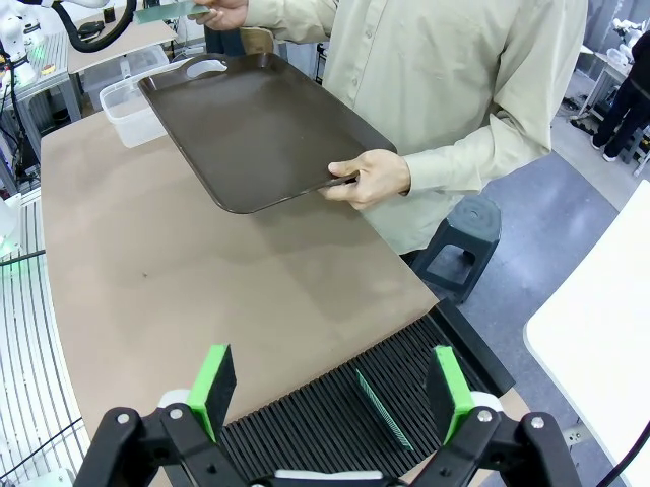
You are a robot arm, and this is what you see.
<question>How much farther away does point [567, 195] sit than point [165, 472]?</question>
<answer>1.87 m</answer>
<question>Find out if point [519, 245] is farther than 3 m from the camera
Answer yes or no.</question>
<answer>No</answer>
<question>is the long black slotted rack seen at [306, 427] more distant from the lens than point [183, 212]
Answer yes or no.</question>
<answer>No</answer>
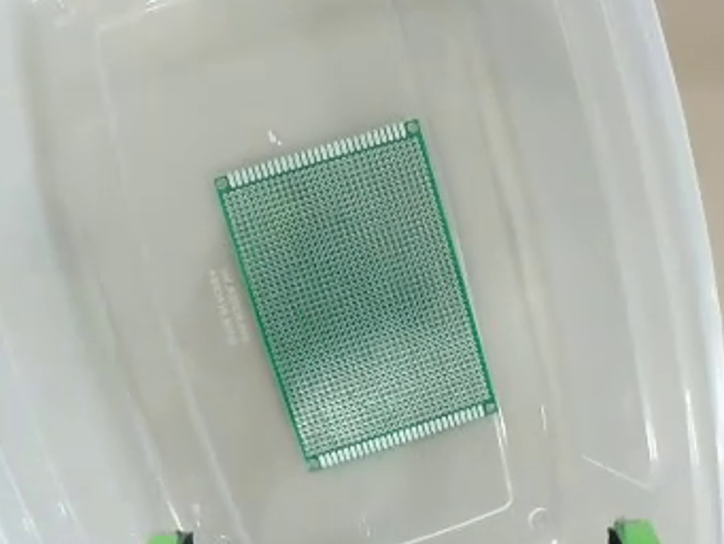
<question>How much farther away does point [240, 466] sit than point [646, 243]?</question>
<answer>0.08 m</answer>
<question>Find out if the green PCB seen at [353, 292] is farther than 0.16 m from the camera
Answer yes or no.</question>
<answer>Yes</answer>
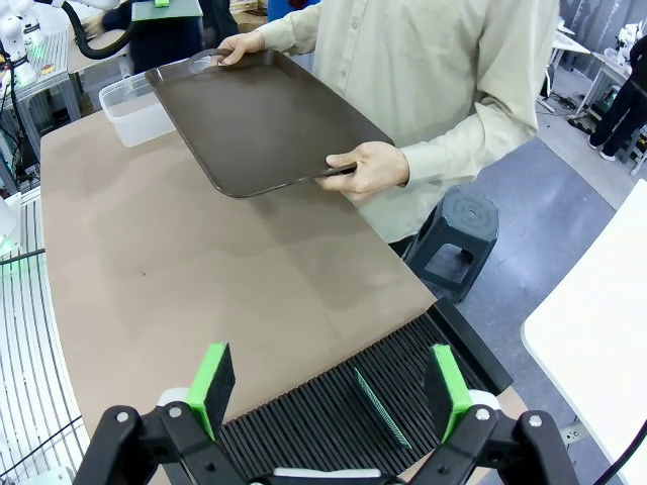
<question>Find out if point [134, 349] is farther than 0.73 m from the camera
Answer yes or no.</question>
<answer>No</answer>
